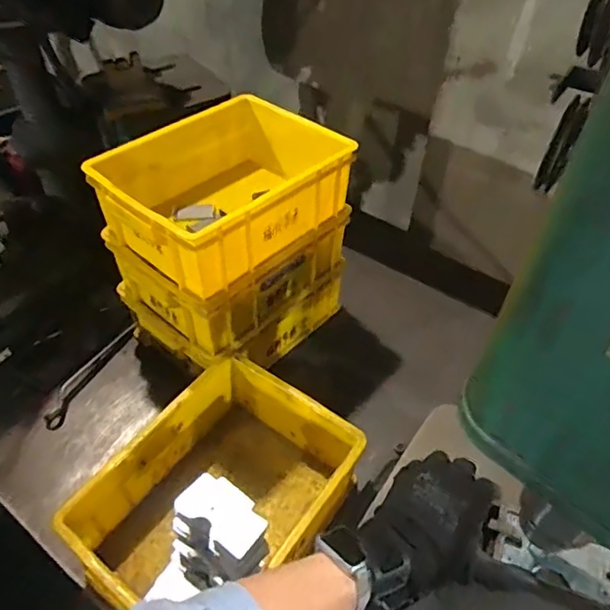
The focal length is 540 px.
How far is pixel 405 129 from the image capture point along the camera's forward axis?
1.357m

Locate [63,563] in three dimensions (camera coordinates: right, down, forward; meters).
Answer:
(-0.339, 0.362, 0.780)

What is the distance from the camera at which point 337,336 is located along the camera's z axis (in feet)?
3.240

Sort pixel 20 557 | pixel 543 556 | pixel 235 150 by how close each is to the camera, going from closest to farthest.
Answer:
pixel 543 556, pixel 235 150, pixel 20 557

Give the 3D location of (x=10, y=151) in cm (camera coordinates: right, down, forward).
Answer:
(-61.4, -32.0, 111.4)

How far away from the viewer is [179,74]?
1111 millimetres

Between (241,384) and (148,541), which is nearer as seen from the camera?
(148,541)

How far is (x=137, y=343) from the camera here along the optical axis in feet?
3.322

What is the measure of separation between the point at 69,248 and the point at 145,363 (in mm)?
253

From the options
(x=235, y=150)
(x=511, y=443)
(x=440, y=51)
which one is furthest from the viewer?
(x=440, y=51)

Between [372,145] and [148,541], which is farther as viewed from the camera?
[372,145]

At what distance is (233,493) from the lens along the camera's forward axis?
604 millimetres

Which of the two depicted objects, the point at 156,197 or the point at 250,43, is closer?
the point at 156,197

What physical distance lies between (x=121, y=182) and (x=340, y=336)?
1.486 feet

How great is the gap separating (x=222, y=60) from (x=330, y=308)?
947 mm

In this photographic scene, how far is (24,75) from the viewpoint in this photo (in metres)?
0.935

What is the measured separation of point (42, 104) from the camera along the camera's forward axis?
1.001 m

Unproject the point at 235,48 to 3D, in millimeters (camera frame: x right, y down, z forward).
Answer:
(-202, -746, 1541)

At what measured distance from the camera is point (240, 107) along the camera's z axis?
926 mm

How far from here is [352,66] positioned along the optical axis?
134.4cm

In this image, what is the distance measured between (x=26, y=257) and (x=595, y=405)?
3.241 feet

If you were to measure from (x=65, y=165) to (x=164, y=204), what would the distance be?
1.024 feet

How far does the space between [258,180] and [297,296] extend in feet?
0.711
